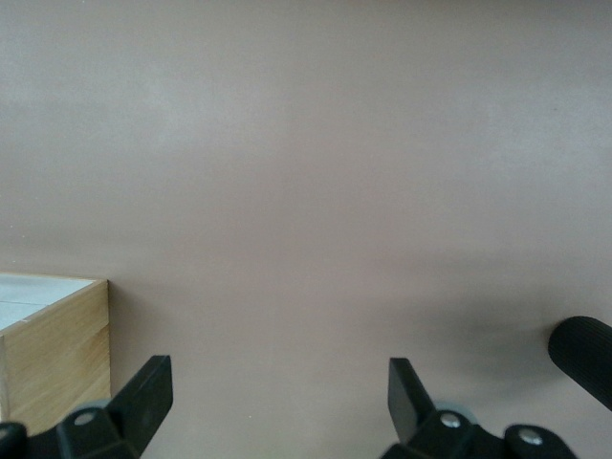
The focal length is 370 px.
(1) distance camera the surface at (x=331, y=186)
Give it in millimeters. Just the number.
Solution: 547
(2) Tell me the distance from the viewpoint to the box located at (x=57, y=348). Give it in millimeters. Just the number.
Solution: 488
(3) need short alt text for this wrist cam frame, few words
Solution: Robot gripper over a plain, mostly empty surface
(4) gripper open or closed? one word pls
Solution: Open
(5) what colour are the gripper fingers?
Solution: Black
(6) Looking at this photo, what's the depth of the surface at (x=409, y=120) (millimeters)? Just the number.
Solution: 527
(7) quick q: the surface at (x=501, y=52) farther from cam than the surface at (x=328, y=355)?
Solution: no
